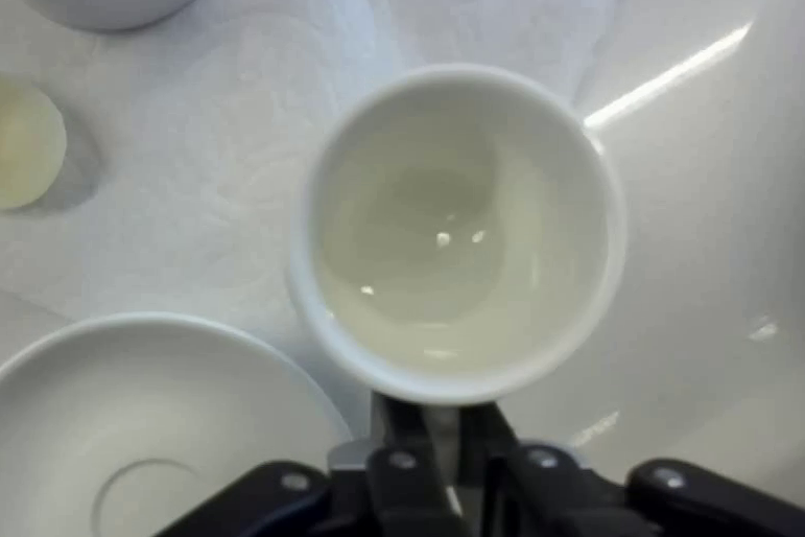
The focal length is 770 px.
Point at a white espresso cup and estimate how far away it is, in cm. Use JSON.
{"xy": [459, 243], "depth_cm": 18.7}
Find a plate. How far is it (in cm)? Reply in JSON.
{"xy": [148, 402], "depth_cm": 21.4}
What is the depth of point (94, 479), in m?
0.219
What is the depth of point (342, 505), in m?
0.124
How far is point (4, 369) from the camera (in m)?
0.201
